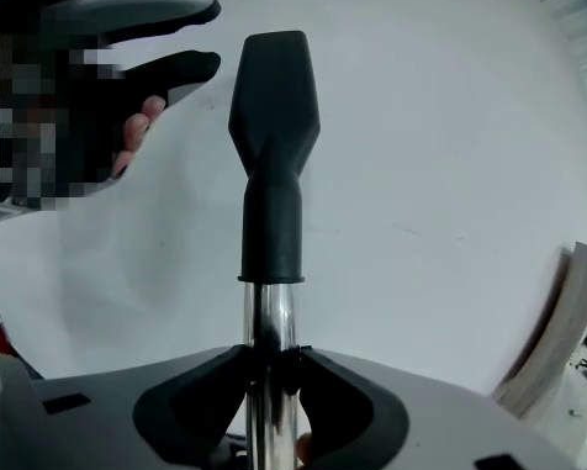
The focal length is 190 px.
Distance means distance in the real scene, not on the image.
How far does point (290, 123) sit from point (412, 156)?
20.9 cm

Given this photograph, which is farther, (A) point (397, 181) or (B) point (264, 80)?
(A) point (397, 181)

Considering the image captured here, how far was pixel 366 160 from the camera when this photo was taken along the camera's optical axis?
0.746 feet

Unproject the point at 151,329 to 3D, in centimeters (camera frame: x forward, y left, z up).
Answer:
(25.0, 25.3, -16.8)

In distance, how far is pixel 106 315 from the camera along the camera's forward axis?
24.2cm

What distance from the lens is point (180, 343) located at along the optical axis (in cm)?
25.8

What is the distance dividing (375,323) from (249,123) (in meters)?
0.313

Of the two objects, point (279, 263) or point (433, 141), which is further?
point (433, 141)

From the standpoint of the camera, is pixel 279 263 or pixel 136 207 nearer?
pixel 279 263

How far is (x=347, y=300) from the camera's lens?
262mm

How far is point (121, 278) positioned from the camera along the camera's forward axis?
230mm

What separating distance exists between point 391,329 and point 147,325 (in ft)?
1.409

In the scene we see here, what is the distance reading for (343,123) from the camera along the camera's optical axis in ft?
0.712

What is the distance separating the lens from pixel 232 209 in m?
0.228

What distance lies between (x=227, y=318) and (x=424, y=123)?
1.329 feet

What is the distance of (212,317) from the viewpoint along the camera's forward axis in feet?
0.820

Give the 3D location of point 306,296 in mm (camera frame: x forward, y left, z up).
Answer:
(256, -19, -88)

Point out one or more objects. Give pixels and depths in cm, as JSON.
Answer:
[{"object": "chrome vacuum wand", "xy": [271, 339], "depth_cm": 8.7}, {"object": "black flat crevice nozzle", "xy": [275, 156], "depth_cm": 10.0}]
